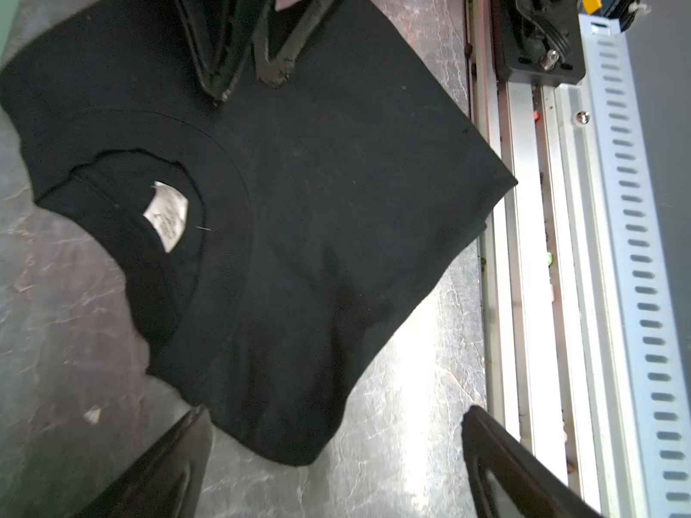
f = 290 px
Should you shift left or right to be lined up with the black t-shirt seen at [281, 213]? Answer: For the black t-shirt seen at [281, 213], it's left.
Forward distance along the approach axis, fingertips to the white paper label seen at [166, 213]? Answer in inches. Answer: 4.5 inches.
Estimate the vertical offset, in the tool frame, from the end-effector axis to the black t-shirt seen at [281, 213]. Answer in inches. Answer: It's 1.0 inches up.
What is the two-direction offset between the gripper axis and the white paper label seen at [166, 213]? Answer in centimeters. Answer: Go 10.7 centimeters left and 2.8 centimeters up.
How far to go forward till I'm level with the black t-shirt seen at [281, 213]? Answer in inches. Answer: 4.9 inches or so.
